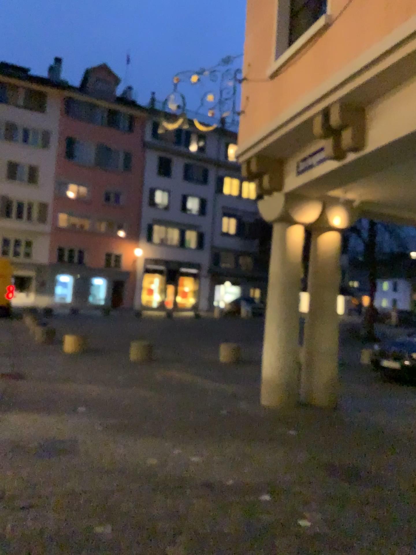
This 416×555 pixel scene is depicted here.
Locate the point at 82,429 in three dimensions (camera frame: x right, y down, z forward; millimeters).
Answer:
(-1272, 1607, 4770)

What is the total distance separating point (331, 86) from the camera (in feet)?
15.5

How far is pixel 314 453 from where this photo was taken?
4.31m

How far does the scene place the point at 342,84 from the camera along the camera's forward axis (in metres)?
4.53

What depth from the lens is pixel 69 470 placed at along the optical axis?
11.8 ft

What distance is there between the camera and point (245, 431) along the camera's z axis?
16.1ft

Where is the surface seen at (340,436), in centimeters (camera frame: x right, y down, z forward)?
(140, 172, 491)

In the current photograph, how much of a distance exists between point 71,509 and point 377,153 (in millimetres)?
3929

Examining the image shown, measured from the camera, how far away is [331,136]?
4984 mm

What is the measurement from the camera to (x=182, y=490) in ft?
10.9

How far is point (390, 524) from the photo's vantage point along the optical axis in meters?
3.00

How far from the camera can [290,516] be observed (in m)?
3.03

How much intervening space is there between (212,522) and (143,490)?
0.63m

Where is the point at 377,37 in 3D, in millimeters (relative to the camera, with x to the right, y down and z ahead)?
(1494, -2062, 4117)
